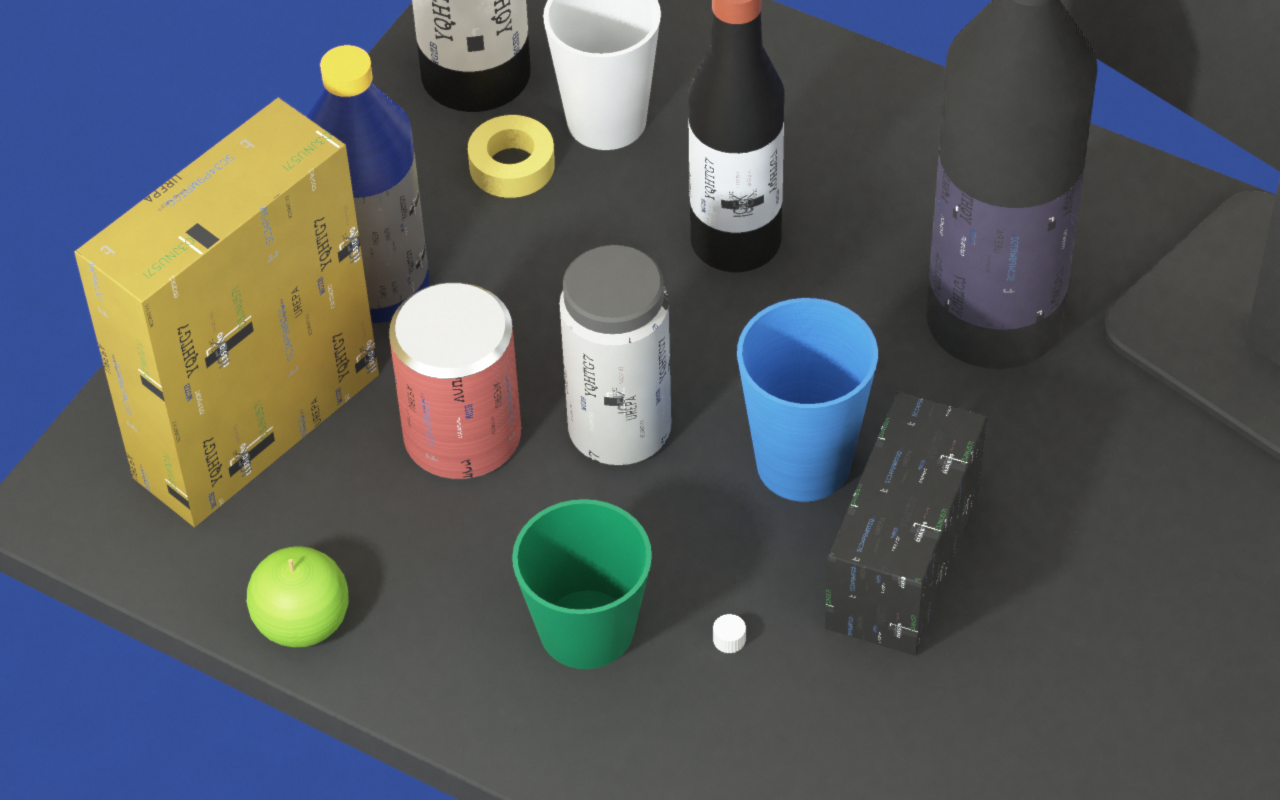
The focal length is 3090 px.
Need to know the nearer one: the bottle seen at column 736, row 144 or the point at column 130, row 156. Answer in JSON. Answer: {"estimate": "bottle seen at column 736, row 144"}
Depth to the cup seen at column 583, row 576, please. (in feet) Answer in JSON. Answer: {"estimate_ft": 6.1}
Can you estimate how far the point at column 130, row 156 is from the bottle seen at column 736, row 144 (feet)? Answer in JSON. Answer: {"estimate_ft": 4.9}
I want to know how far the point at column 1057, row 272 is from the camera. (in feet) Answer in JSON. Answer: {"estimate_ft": 6.3}
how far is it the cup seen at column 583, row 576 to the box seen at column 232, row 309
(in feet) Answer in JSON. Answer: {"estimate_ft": 0.9}
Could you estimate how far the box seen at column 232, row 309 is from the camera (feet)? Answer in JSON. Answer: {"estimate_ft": 5.9}
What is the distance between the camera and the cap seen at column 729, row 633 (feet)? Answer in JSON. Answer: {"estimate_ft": 6.0}
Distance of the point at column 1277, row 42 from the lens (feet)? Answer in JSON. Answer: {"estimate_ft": 5.9}
